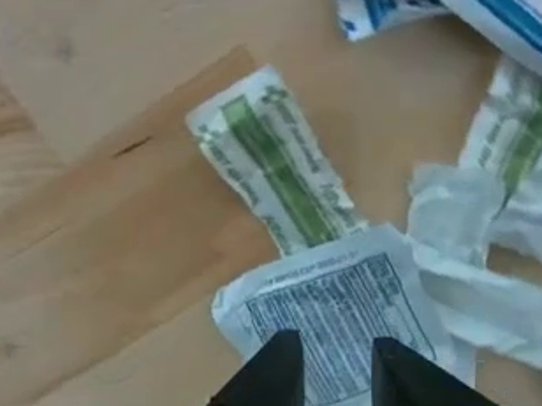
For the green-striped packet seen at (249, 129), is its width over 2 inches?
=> No.
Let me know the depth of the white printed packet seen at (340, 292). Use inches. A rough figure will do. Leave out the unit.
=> 5
